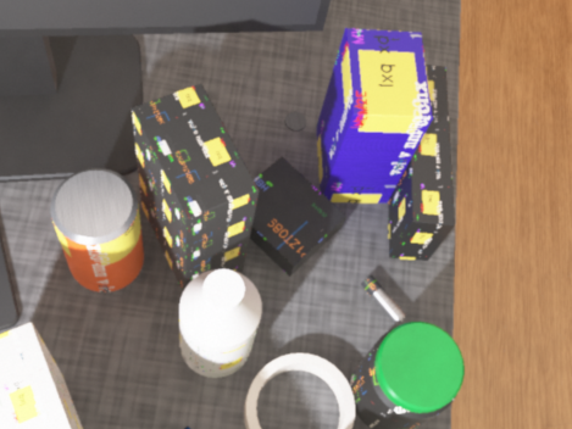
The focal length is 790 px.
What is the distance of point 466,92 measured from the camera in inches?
63.72

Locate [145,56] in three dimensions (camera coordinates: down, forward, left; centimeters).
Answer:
(-16.5, 83.2, 14.6)

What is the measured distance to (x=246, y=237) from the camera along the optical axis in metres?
0.664

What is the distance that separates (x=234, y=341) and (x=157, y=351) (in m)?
0.122

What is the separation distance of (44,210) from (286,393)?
0.919 ft

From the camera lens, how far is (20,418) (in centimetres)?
52.2

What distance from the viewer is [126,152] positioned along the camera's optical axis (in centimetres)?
77.2

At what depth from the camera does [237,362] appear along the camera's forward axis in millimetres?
677

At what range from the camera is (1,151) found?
2.487ft

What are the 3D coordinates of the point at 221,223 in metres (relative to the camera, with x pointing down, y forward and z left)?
(0.007, 0.609, 0.049)

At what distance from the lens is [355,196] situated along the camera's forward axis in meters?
0.777

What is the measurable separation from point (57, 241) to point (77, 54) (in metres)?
0.202

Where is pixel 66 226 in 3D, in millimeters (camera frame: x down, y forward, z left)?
(9, 616, 167)

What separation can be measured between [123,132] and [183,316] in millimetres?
243

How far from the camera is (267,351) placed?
0.719 metres

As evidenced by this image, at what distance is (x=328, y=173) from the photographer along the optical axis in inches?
29.22

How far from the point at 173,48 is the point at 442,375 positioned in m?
0.448
